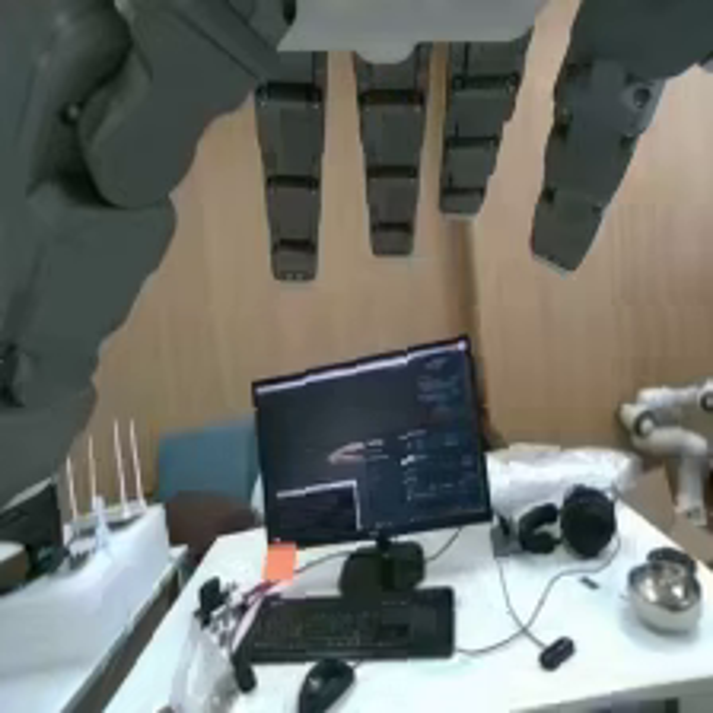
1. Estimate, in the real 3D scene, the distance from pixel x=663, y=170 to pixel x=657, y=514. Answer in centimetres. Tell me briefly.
Estimated: 151.7 cm.
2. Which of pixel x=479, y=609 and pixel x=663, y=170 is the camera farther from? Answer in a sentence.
Pixel x=663, y=170 lies farther out.
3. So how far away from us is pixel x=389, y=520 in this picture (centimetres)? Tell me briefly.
Looks like 102.6 cm.
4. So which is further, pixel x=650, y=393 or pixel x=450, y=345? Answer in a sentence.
It would be pixel x=650, y=393.
